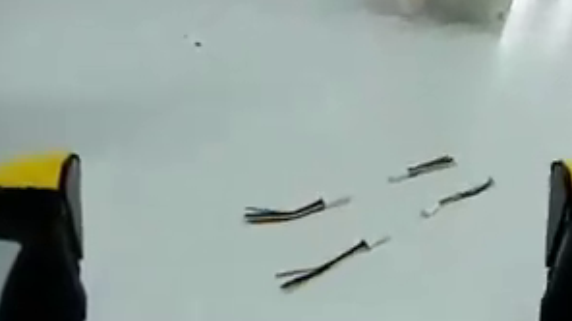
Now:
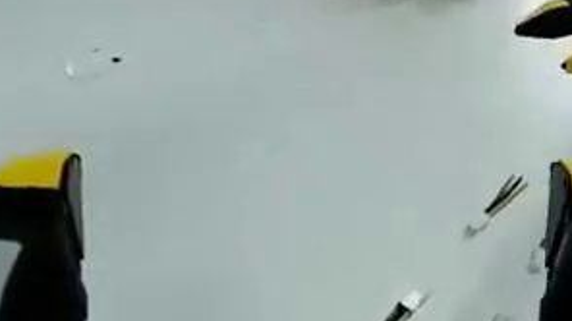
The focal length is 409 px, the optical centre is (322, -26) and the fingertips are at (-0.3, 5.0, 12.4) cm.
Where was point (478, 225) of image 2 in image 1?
[430, 211]
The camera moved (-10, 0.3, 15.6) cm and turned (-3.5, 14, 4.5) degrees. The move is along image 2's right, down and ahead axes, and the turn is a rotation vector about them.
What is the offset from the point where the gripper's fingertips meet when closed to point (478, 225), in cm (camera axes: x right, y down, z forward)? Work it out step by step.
Same point in image 1: (430, 211)
Lens distortion: too large to triangulate
Depth by eye ≈ 22.0 cm
Right of the camera ≈ 10.4 cm
Down from the camera ≈ 16.6 cm
From the fingertips = (right, down, depth) − fingertips = (10.4, 16.6, 22.0) − (-0.3, 5.0, 12.4) = (10.7, 11.6, 9.6) cm
Between the fingers? no
